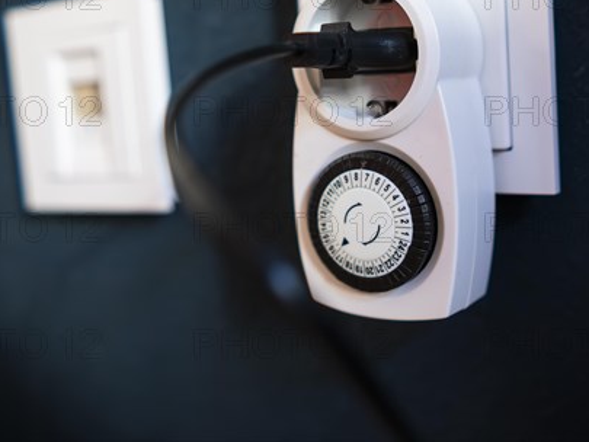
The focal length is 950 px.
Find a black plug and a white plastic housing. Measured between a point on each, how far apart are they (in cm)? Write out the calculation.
Black plug: pixel (355, 50), depth ≈ 31.8 cm
White plastic housing: pixel (405, 135), depth ≈ 31.9 cm
Difference in the image plane ≈ 3.3 cm
Depth difference = 31.9 - 31.8 = 0.1 cm
Straight-line distance = √(difference in the image plane² + depth difference²) = √(3.3² + 0.1²) = 3.3 cm
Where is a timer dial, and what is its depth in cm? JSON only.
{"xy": [373, 221], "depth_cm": 31.9}
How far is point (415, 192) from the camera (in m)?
0.314
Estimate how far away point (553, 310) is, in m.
0.356
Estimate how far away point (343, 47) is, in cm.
31.8
